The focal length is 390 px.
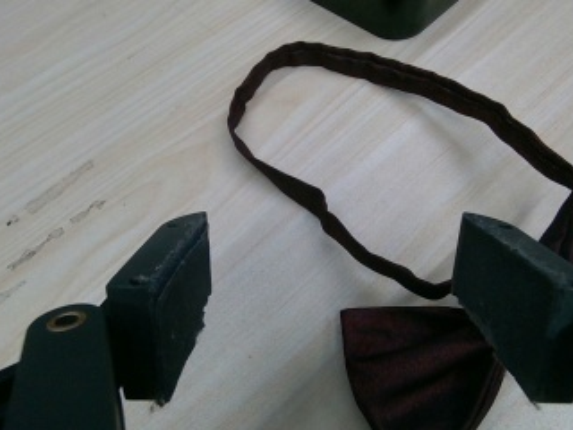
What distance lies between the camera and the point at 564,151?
17.1cm

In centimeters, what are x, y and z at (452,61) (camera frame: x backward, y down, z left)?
(-20.4, -8.2, -8.8)

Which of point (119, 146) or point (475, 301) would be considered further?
point (119, 146)

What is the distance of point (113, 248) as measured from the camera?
17.9 centimetres

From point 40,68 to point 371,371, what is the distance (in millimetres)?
259

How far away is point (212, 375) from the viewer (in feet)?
0.49

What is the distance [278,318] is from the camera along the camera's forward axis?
0.15 m

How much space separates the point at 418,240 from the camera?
16.2cm

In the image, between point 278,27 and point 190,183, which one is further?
point 278,27

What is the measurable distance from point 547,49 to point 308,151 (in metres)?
0.14

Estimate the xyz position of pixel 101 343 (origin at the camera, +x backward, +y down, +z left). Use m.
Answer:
(-0.063, 0.021, 0.030)

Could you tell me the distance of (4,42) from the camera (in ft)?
0.87

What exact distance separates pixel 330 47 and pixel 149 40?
0.382ft

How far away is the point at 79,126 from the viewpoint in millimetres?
217

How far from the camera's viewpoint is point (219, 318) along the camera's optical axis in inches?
6.24

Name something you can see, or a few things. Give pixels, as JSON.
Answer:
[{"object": "dark maroon satin bow tie", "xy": [419, 357]}]

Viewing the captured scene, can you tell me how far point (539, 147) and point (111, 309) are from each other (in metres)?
0.15

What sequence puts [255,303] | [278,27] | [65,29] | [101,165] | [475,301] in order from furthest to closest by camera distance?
[65,29] > [278,27] > [101,165] > [255,303] > [475,301]
